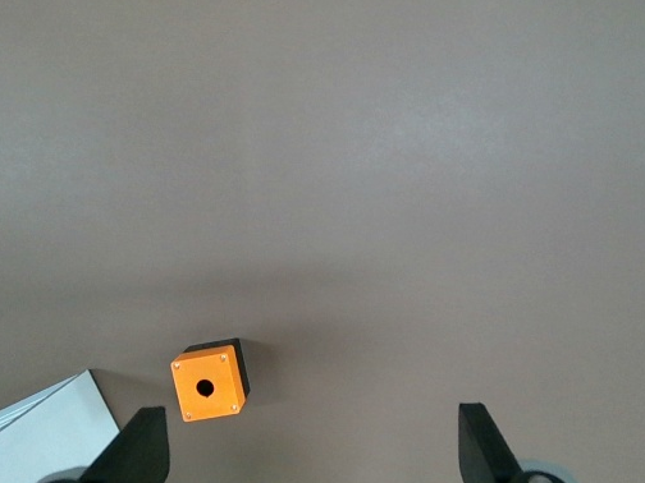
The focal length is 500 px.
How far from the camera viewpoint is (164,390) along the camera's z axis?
0.68 meters

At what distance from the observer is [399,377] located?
0.66 meters

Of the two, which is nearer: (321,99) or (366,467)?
(321,99)

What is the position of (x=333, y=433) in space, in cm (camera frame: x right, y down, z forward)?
(1.5, 26.1, 67.6)

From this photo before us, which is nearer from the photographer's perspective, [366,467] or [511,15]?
[511,15]

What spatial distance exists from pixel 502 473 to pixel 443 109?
56.0 centimetres

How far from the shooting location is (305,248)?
2.129 feet

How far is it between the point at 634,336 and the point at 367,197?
396 mm

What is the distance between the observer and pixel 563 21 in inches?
23.29

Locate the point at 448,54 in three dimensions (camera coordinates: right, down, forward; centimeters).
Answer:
(15.8, -23.5, 60.7)

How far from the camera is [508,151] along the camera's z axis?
0.62 metres

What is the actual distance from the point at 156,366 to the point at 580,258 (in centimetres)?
57.9

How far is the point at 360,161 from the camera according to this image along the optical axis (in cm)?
63.1

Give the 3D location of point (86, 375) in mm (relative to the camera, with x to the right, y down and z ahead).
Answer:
(-314, 178, 675)

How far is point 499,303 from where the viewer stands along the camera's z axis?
0.64 m

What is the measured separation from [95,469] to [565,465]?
70.8 centimetres

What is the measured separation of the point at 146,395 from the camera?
2.253 ft

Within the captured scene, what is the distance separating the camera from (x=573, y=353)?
25.18 inches

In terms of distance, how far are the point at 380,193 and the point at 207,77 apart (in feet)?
0.87

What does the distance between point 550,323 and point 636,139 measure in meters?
0.26

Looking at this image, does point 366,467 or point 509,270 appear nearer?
point 509,270
